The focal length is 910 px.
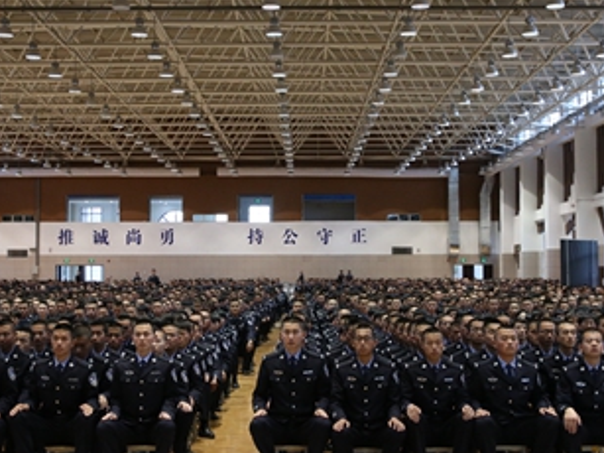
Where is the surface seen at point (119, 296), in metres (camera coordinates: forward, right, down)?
(22.22, -4.48, 1.71)

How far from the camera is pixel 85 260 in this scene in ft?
170

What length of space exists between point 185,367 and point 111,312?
7316mm

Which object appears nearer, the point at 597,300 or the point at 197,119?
the point at 597,300

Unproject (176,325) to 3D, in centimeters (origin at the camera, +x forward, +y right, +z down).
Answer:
(1052, -146, 115)

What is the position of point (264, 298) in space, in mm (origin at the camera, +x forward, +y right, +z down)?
(27332, -1125, 2163)

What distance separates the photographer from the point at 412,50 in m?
28.8

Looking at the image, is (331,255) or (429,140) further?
(331,255)

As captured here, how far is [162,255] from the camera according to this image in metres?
51.8

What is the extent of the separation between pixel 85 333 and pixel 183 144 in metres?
38.9

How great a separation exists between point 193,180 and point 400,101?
66.2ft

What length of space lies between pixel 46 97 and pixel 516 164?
24608 mm

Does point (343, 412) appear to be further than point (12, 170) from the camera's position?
No

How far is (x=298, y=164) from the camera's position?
178 feet

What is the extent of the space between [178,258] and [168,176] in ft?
17.7

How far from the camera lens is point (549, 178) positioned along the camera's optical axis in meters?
41.0

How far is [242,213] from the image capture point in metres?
53.6

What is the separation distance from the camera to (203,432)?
10.7 metres

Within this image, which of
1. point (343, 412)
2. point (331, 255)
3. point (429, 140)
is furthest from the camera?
point (331, 255)

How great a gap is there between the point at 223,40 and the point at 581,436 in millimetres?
22720

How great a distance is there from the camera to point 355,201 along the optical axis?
2125 inches

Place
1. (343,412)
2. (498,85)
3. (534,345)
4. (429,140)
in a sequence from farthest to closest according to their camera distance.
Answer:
(429,140)
(498,85)
(534,345)
(343,412)

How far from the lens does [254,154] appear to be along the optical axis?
52.9 m
